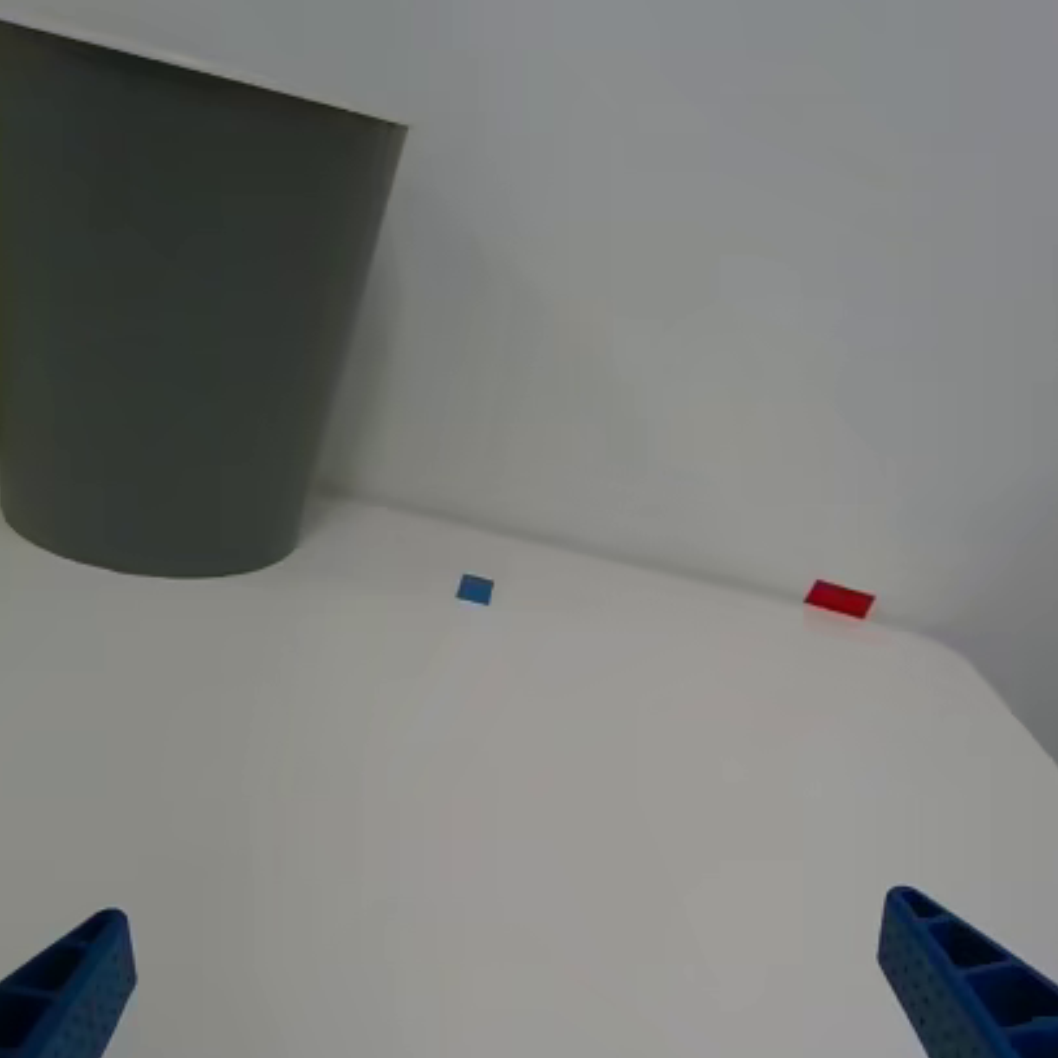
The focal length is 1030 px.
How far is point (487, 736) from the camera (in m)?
0.452
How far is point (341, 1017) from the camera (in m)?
0.287
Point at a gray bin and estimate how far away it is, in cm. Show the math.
Position in the image: (162, 308)
Endpoints: (57, 551), (186, 69)
Size in pixels = sqrt((186 - 57)^2 + (551 - 69)^2) = 499 px
Physical size ≈ 23.5 cm
Distance from the camera = focal length * physical size / size in pixels = 1030 * 23.5 / 499 = 48.5 cm
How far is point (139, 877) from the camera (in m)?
0.323
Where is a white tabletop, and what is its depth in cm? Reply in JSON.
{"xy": [541, 892], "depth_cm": 35.7}
